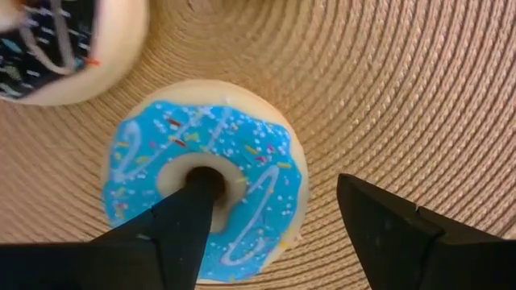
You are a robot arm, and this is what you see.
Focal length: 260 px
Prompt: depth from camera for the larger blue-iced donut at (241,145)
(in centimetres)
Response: 8.8 centimetres

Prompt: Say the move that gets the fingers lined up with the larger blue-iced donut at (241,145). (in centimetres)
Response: left by 1.6 centimetres, up by 2.4 centimetres

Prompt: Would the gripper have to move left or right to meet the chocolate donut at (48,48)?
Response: left

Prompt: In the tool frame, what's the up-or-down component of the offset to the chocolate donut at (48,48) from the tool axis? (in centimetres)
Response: up by 5.5 centimetres

